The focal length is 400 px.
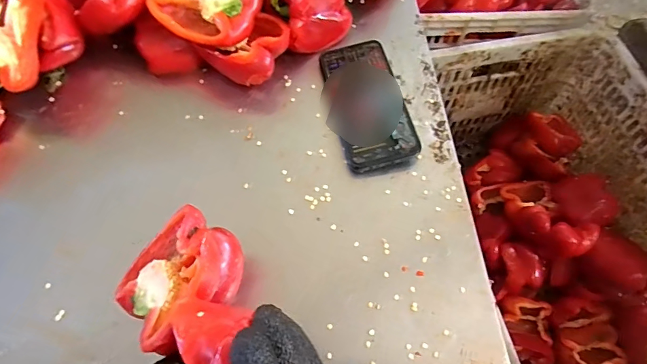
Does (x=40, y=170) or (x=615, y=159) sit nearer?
(x=40, y=170)

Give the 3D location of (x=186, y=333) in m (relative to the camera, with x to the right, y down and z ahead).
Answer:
(-0.085, 0.095, 0.258)

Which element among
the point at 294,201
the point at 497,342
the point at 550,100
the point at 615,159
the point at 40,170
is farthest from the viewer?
the point at 550,100

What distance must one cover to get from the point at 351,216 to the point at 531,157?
1.663 ft

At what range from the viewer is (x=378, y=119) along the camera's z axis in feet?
1.413

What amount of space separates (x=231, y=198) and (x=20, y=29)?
273mm

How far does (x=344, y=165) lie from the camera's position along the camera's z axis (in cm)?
42.2

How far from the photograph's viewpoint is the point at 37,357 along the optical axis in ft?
1.171

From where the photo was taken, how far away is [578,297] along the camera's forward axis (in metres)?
0.656

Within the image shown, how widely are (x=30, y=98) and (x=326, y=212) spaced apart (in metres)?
0.359

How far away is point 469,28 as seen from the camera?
67.6 cm

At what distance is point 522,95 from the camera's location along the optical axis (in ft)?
2.425

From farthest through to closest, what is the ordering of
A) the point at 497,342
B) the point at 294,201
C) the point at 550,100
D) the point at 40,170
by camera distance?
1. the point at 550,100
2. the point at 40,170
3. the point at 294,201
4. the point at 497,342

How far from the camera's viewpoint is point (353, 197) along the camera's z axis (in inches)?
15.95

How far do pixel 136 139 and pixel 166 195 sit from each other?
8.3cm

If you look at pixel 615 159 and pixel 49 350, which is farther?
pixel 615 159

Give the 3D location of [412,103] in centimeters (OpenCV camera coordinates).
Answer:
(10.1, -9.0, 45.2)

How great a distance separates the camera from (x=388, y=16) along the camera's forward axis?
51.9 cm

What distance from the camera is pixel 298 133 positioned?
1.451ft

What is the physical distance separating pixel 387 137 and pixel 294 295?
0.184 m

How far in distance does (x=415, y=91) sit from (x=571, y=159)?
46.2cm

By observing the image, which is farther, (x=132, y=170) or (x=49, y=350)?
(x=132, y=170)

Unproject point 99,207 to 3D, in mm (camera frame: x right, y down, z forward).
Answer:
(-233, 26, 431)
